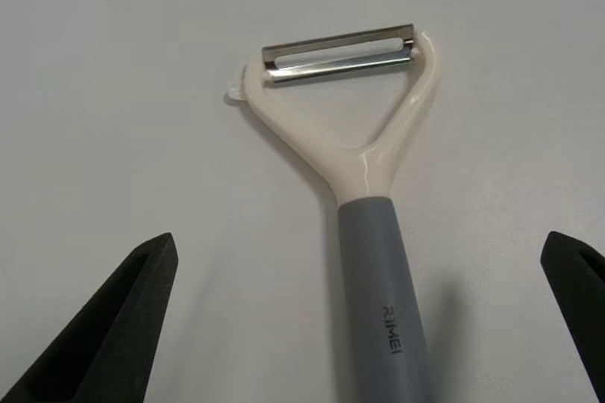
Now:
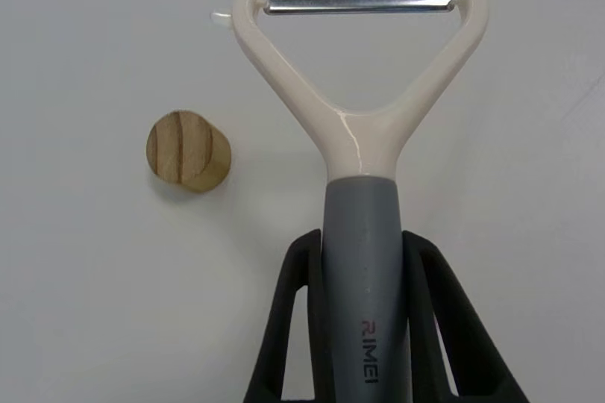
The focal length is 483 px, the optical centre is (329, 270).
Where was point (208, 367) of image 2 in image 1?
out of view
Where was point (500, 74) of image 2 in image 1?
out of view
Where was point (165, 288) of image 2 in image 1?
out of view
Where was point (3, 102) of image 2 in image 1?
out of view
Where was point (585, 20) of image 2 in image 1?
out of view
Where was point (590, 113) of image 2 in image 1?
out of view
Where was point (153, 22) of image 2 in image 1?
out of view
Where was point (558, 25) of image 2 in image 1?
out of view
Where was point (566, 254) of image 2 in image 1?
out of view
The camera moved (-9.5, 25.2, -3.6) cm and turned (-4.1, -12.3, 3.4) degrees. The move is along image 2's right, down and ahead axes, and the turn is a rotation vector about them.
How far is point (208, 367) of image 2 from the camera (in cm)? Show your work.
In image 1: out of view, so can't triangulate
Estimated depth ≈ 22.6 cm
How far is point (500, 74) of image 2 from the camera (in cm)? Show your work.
In image 1: out of view, so can't triangulate
Estimated depth ≈ 20.5 cm
